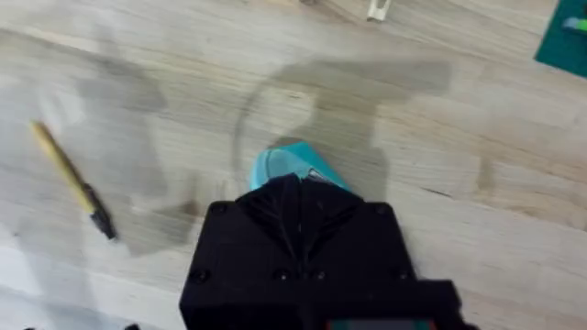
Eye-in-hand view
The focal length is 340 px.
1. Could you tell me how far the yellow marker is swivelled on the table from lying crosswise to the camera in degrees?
57°.
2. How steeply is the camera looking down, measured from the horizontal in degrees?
81°.
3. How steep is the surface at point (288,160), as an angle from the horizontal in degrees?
57°.
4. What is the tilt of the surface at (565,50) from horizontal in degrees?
2°.
